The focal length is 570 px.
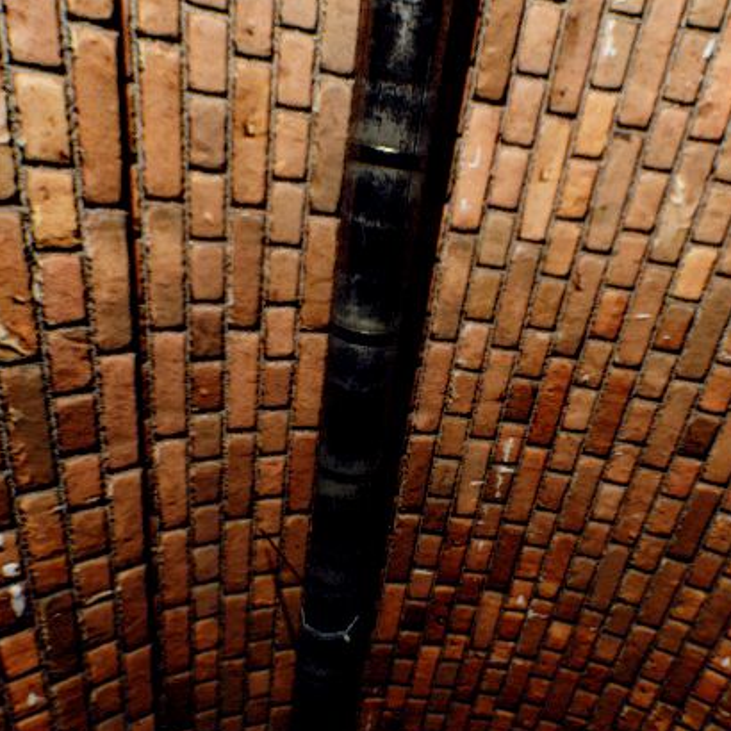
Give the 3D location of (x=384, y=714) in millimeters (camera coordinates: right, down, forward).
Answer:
(87, 1473, 2320)

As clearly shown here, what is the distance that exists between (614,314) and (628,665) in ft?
4.53

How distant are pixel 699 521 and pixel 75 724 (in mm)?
2001

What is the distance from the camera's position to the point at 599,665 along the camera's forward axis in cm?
206

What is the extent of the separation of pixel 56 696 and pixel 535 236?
71.7 inches

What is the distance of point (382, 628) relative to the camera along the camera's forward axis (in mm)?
2116

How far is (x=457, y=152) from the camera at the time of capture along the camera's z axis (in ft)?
4.78

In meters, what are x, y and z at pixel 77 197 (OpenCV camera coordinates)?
(-0.55, -0.32, 1.17)

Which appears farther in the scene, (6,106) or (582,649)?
(582,649)

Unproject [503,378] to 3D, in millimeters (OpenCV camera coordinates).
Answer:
(428, 46, 1708)

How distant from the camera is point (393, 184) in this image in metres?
1.02

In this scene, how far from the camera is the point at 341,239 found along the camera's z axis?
111 centimetres

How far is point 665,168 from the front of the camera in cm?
144

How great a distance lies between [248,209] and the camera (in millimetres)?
1427

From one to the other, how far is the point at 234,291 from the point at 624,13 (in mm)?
1145

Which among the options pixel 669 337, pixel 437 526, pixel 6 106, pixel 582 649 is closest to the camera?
pixel 6 106

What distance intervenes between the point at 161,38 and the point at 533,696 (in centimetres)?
248

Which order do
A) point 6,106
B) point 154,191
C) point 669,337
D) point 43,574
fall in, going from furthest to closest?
1. point 669,337
2. point 43,574
3. point 154,191
4. point 6,106

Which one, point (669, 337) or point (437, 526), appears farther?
point (437, 526)

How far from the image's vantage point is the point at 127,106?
4.13ft

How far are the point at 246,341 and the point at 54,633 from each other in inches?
35.7

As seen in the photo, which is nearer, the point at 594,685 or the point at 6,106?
the point at 6,106

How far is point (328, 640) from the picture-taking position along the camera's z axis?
1.48 metres
